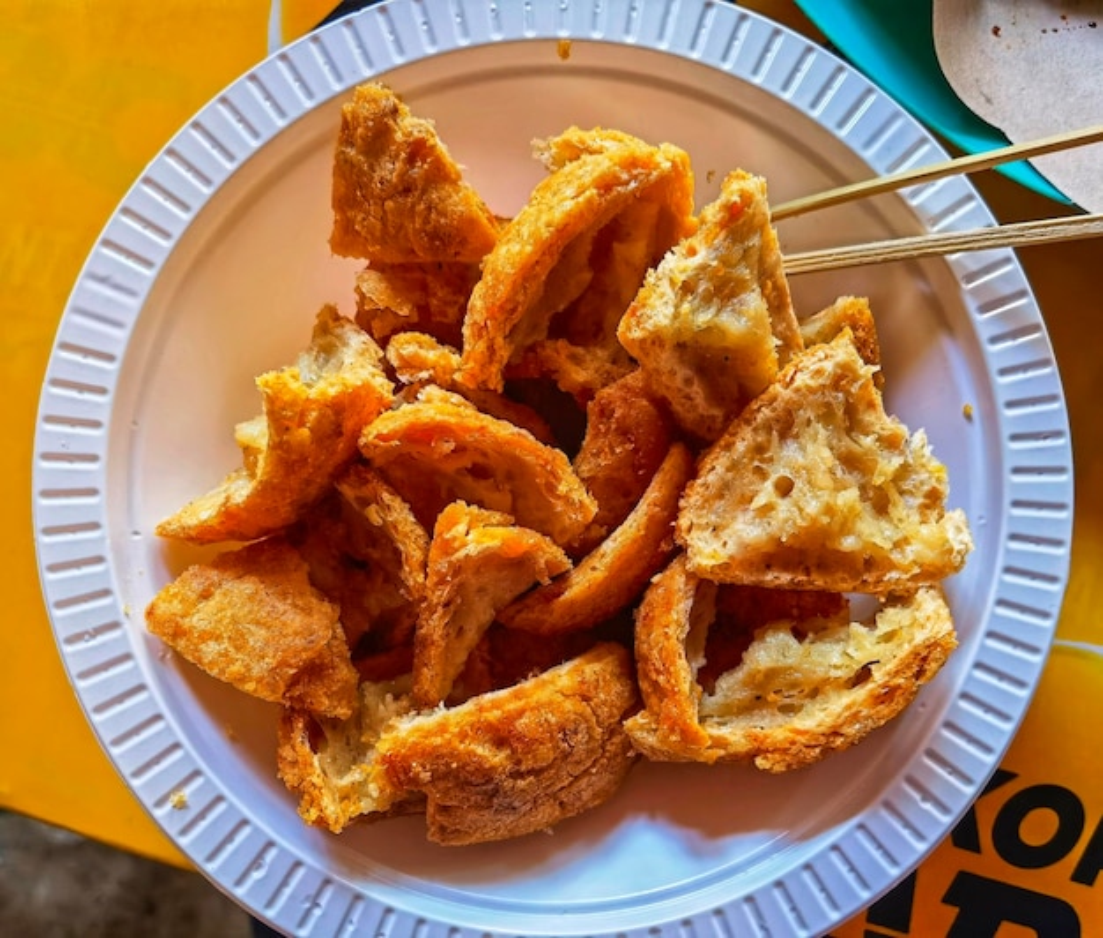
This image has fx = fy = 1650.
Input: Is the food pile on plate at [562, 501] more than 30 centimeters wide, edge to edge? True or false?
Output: false
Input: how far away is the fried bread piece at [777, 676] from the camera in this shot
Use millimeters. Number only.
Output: 283
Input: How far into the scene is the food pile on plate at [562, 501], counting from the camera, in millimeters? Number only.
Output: 275
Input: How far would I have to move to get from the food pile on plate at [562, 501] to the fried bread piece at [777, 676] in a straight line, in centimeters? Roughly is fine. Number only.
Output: 5
